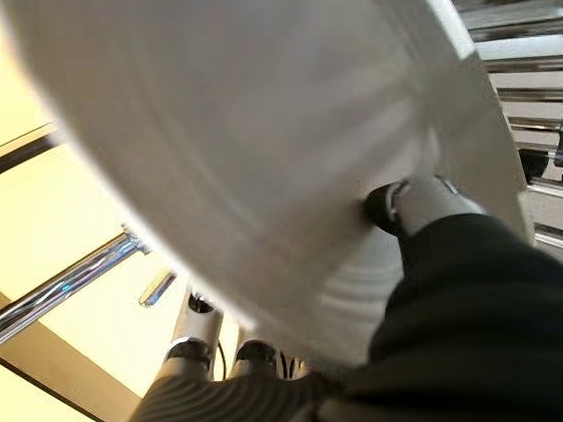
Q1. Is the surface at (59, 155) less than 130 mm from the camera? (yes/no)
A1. no

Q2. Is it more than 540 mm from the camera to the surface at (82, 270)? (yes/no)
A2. no

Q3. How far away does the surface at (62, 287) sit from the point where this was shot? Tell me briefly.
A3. 263 mm.

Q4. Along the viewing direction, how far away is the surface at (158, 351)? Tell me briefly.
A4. Depth: 467 mm.

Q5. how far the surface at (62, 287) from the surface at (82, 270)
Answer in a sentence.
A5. They're about 20 mm apart.

